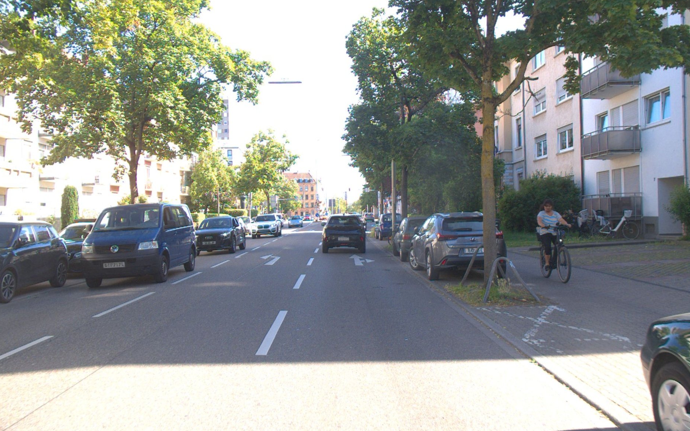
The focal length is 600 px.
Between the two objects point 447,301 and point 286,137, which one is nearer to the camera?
point 447,301

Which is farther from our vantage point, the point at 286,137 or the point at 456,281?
the point at 286,137

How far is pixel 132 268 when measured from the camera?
13904mm

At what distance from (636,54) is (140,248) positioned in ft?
36.6

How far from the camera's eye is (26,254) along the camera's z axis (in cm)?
1299

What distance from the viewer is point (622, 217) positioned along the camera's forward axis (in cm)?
2508

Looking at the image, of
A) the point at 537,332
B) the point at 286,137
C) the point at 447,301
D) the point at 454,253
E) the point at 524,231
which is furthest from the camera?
the point at 286,137

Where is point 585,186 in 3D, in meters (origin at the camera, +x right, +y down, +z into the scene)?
(12.75, -1.46, 31.60)

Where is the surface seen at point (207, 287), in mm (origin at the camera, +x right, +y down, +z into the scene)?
(-2956, 1470, 12860)

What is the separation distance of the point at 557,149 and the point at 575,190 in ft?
17.8

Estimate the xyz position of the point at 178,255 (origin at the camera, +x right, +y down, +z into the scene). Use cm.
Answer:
(-441, 100, 1579)

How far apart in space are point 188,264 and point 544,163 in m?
26.8

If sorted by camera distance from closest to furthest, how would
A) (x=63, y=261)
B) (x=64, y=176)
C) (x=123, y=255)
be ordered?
(x=123, y=255), (x=63, y=261), (x=64, y=176)

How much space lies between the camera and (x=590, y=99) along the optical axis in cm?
3068

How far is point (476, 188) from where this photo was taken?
25243mm

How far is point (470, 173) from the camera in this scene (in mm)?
24653

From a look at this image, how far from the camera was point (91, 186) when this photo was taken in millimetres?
46110

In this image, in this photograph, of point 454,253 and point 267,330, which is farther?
point 454,253

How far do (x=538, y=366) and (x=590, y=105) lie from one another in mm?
27650

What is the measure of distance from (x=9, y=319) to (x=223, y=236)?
50.5 ft

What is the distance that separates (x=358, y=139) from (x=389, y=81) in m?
2.57

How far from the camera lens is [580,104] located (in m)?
31.8

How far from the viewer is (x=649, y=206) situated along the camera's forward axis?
2507cm
